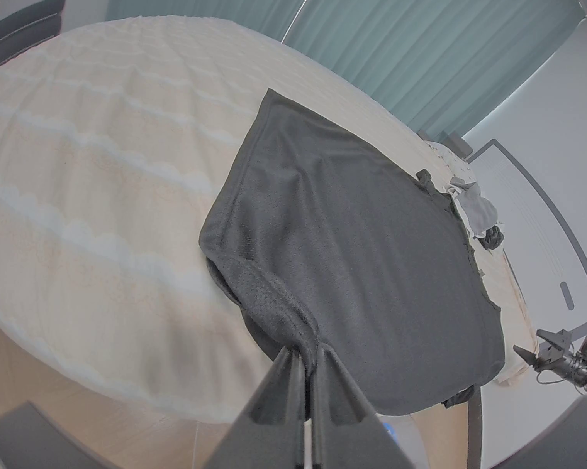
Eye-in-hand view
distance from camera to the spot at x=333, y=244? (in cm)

Looks like 18.4 cm.

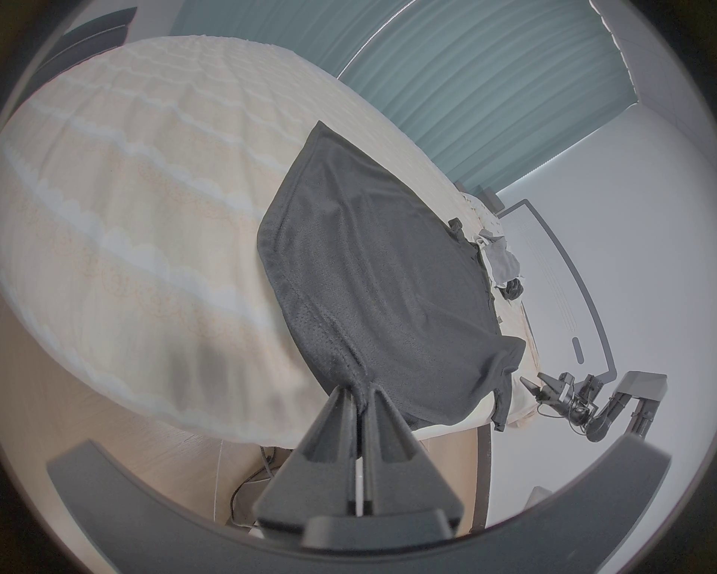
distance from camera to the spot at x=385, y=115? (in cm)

Looks like 115.8 cm.

